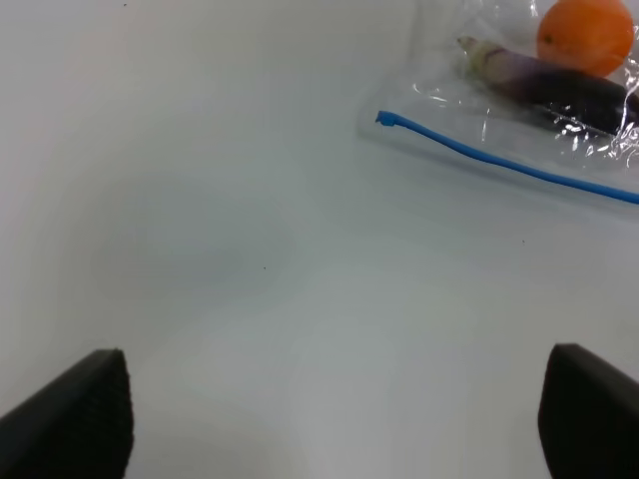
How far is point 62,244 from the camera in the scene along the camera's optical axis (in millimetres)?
460

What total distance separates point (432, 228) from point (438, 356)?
0.112 metres

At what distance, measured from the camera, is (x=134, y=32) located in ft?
1.952

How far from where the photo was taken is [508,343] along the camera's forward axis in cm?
43.0

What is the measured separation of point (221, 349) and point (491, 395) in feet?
0.608

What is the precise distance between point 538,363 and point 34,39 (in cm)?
53.4

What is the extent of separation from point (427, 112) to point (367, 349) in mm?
245

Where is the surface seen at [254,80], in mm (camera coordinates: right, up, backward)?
(-66, 152, -565)

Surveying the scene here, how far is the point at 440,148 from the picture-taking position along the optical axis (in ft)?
1.755

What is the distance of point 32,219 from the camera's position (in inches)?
18.57

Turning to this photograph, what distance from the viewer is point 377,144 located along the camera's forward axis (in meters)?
0.532

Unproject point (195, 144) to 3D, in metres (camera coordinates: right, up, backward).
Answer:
(-0.111, 0.085, -0.518)

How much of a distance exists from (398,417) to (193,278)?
0.583 feet

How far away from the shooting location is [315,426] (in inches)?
15.34

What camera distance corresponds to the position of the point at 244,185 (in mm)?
497

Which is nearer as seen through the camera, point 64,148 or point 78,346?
point 78,346

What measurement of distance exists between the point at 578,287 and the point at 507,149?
0.144 meters

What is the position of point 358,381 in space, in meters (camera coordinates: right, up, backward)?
(0.023, -0.093, -0.409)

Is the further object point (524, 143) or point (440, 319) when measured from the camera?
point (524, 143)

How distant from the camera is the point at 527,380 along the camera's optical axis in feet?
1.359

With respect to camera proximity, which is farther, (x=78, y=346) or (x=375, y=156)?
(x=375, y=156)
